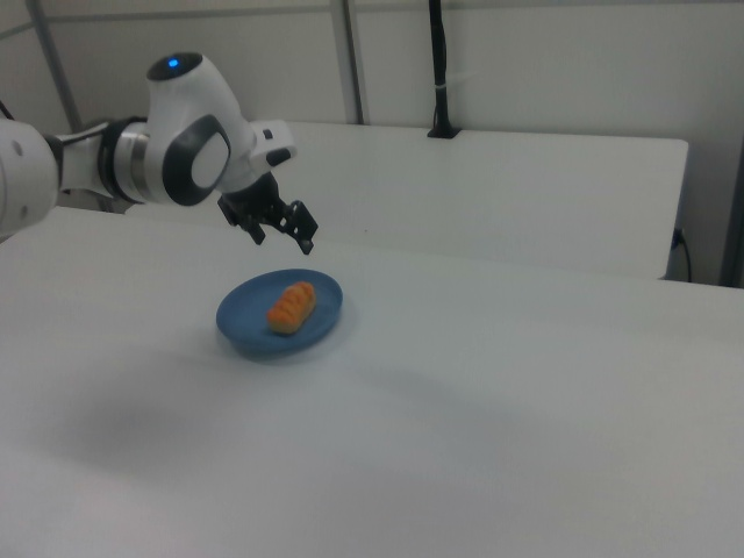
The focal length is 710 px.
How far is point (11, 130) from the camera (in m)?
0.616
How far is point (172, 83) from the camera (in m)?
0.806
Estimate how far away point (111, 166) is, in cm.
82.5
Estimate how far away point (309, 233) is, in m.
1.021
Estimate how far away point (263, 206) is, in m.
0.980
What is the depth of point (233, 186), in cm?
93.2
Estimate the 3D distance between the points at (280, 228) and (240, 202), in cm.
7.9
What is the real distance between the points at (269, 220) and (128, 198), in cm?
21.6
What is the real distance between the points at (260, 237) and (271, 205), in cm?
13.5
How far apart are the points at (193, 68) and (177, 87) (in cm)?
3.1
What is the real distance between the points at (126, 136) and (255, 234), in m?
0.310
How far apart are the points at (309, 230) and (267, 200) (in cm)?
7.9
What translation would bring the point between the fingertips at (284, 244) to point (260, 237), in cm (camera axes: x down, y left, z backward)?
-1.2, 3.9, -1.6
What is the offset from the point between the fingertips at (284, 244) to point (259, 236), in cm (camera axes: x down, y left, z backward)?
-1.3, 4.0, -1.3
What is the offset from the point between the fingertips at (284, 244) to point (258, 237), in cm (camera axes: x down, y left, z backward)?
-1.1, 4.2, -1.1
